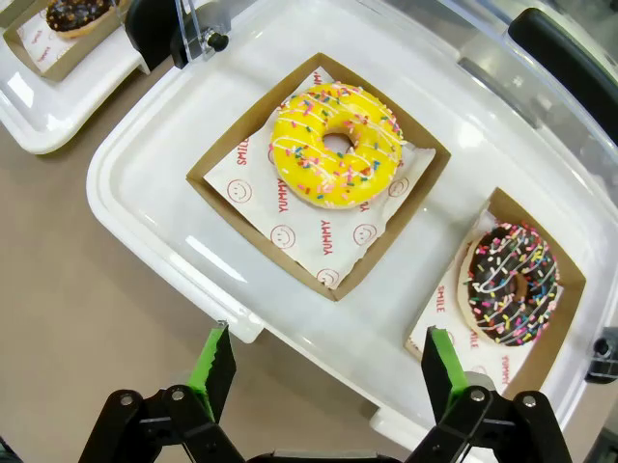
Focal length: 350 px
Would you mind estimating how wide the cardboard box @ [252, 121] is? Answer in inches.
I'd estimate 5.3 inches.
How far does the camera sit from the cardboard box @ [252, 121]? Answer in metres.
Roughly 0.240 metres.
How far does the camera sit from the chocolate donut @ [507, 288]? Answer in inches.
Maybe 8.6 inches.
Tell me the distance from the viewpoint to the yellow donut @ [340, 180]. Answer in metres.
Roughly 0.225 metres.
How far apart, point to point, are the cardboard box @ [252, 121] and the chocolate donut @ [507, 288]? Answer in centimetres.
21.8 centimetres
